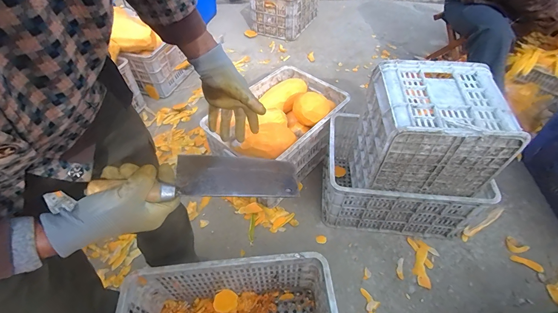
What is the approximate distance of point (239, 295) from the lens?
87.5 cm

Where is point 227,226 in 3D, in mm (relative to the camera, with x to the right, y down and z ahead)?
(-188, 256, 1067)

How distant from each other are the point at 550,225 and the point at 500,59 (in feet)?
2.234

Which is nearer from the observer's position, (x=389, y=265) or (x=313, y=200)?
(x=389, y=265)

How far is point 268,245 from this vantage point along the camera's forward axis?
3.362 ft

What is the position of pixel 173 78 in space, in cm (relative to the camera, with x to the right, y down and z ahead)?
(-56.2, -41.9, 154.8)

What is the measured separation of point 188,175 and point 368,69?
1541 millimetres

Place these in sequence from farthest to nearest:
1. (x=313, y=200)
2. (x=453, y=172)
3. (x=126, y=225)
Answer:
(x=313, y=200)
(x=453, y=172)
(x=126, y=225)

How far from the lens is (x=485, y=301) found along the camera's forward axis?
89.9cm

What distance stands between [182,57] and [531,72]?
164.6 cm

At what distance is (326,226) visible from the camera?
1.063m

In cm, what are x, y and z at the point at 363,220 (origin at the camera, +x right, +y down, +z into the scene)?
(29.4, 22.2, 101.1)

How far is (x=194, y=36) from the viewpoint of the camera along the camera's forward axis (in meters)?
0.454

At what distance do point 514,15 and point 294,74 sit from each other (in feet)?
3.052

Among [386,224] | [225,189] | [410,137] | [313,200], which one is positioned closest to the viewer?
[225,189]

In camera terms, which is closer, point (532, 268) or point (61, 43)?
point (61, 43)

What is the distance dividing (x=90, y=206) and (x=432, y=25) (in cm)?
214.4

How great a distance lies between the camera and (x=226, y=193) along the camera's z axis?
1.279 ft

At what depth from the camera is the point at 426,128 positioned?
69.9 centimetres

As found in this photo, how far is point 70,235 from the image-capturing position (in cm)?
30.1

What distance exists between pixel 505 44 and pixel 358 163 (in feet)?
2.631

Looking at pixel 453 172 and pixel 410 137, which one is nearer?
pixel 410 137

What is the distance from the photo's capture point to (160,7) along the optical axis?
0.402 meters
